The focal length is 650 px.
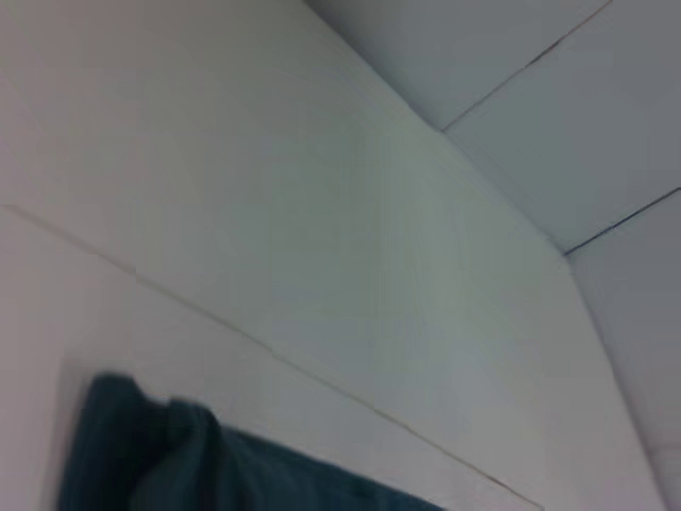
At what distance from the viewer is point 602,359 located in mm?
985

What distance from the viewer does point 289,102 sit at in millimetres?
601

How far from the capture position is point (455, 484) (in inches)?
18.35

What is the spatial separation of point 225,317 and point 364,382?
0.404ft

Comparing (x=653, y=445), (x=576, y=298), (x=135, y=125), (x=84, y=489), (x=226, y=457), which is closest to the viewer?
(x=84, y=489)

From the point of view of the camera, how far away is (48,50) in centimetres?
38.2

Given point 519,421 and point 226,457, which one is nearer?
point 226,457

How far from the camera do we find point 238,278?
397 millimetres

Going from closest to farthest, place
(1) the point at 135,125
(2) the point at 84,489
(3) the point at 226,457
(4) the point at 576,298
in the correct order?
(2) the point at 84,489 < (3) the point at 226,457 < (1) the point at 135,125 < (4) the point at 576,298

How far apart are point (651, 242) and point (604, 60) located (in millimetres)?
322

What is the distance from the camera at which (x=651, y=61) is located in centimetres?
88.2

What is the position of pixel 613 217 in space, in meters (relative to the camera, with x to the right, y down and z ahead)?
(0.463, -0.070, 1.082)

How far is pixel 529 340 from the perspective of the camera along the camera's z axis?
2.507 feet

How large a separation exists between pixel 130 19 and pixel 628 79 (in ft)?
2.307

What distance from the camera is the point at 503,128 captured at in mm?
949

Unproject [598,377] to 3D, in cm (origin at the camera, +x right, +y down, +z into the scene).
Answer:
(36.8, 16.4, 91.0)

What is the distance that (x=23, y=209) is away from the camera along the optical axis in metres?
0.305

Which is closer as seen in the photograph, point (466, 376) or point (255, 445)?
point (255, 445)

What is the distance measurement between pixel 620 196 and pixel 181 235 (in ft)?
2.855

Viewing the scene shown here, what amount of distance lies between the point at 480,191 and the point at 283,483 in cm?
70.2

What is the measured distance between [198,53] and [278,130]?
3.45 inches

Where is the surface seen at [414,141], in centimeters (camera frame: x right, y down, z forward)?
(10.4, -15.3, 83.6)

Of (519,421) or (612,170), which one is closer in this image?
(519,421)
